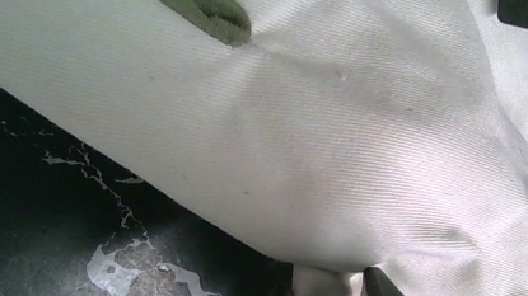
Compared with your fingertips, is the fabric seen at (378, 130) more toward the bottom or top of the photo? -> Top.
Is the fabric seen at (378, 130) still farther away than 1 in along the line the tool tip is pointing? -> No.
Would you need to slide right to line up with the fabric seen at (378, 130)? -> Yes.
